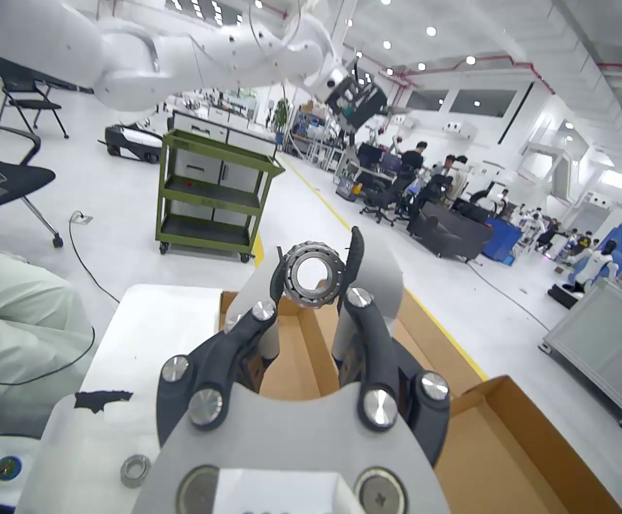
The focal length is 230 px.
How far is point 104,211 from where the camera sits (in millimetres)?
1719

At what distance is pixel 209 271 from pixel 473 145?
6.25 m

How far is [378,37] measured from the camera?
16.503ft

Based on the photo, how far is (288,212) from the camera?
2761mm

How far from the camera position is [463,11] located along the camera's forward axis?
124.63 inches

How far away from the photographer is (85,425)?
1.009ft

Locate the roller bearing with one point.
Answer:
(313, 279)

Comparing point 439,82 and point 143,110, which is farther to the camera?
point 439,82

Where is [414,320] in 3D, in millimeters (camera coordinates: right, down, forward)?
(259, 168, 537)

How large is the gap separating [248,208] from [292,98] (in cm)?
513.7

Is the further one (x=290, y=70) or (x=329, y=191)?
(x=329, y=191)

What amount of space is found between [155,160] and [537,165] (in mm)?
6766

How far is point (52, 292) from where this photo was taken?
605 mm

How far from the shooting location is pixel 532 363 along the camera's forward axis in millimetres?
1743

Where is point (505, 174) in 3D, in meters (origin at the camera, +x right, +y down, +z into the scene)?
(2.617, -0.952, 2.838)

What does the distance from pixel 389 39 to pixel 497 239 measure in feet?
16.12

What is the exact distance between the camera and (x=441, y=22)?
3.76 meters

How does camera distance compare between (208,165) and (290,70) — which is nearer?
(290,70)
